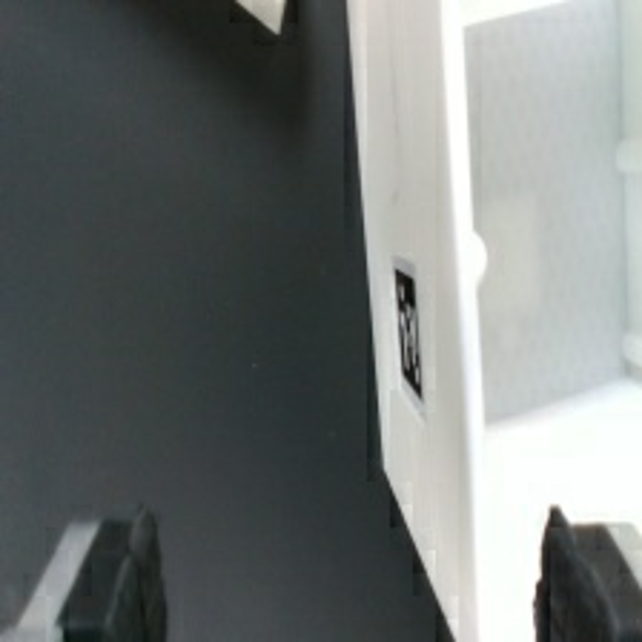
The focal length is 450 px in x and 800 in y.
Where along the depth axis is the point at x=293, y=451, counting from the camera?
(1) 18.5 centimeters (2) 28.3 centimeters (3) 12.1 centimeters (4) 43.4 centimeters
(1) 18.5 centimeters
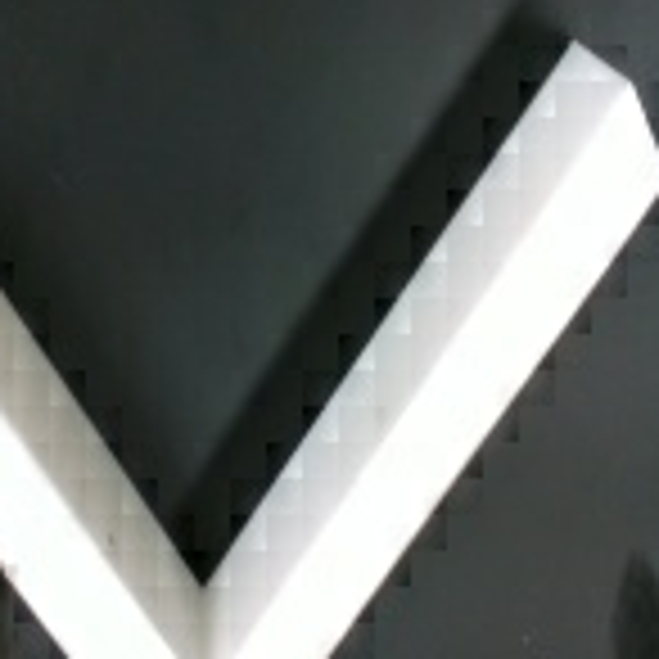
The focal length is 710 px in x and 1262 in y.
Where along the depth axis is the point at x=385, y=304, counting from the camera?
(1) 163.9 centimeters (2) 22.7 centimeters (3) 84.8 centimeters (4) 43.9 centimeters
(2) 22.7 centimeters
